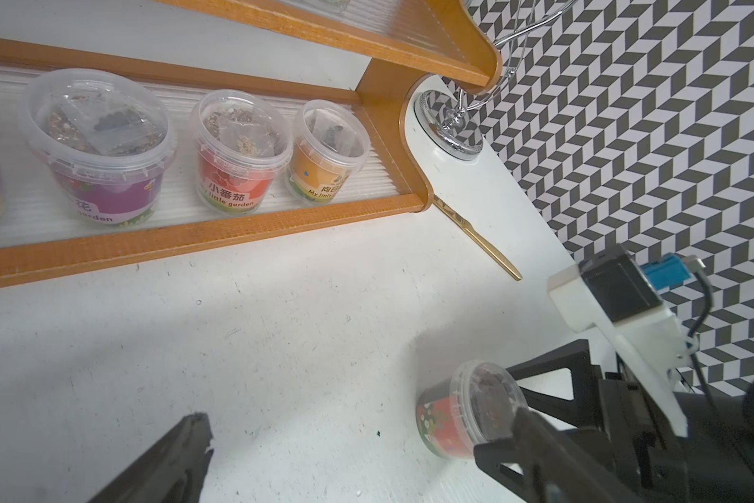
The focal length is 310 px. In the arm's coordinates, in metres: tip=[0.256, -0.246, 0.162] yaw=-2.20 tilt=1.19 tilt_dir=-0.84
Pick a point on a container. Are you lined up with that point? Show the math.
Container: at (448, 414)
Where the gripper would land if lowered vertically: (236, 465)
Gap right in the image ≈ 0.140 m
Gap up in the image ≈ 0.032 m
Image right, in the arm's axes = (cos(yaw), sin(yaw)) = (cos(-2.20), sin(-2.20)) = (-0.589, -0.808)
Image up, in the arm's axes = (-sin(yaw), cos(yaw)) = (0.808, -0.589)
Move = gap right · image right + gap up · image up = 0.140 · (-0.589, -0.808) + 0.032 · (0.808, -0.589) = (-0.057, -0.132) m
New position = tip + move = (0.256, -0.246) + (-0.057, -0.132) = (0.199, -0.378) m
Distance to move = √((-0.057)² + (-0.132)²) = 0.144 m
Lined up (within 0.02 m)? 0.144 ≥ 0.02, so no
